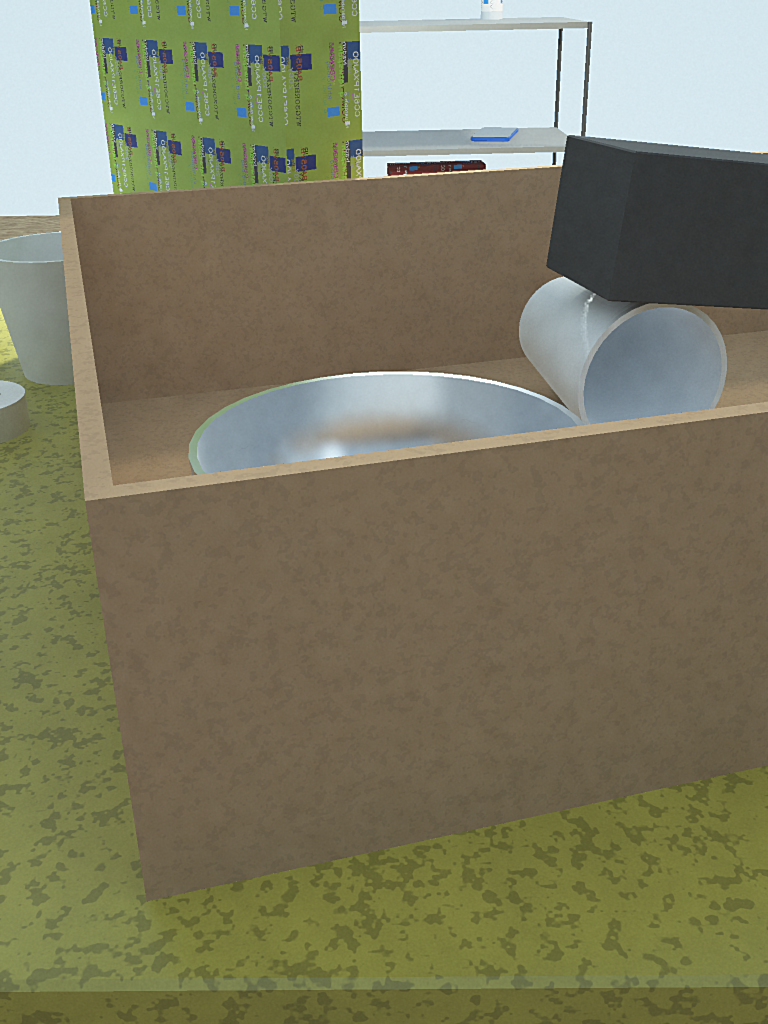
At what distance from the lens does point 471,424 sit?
46.7cm

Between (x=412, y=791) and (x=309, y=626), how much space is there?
6.5 cm

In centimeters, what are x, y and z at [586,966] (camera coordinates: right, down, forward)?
(5.1, 11.4, 27.2)

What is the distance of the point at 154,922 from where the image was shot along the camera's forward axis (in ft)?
0.943

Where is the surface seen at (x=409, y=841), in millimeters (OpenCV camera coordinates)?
(7, 94, 312)

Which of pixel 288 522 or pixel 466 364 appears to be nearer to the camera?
pixel 288 522

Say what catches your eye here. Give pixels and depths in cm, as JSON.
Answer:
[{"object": "cup", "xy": [630, 359], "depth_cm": 60.6}]

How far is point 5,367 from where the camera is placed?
2.326ft

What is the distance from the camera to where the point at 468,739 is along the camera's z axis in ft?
0.989

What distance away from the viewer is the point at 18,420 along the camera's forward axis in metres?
0.598

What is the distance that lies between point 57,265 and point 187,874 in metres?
0.437

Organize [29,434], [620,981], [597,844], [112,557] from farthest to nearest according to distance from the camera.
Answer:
1. [29,434]
2. [597,844]
3. [620,981]
4. [112,557]

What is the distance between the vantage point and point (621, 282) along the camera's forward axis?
496 mm

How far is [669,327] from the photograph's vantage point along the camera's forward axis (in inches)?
22.36

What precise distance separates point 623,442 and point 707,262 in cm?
26.4

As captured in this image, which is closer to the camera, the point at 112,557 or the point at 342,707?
the point at 112,557

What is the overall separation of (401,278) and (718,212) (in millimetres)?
213

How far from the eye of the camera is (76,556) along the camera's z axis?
1.550 ft
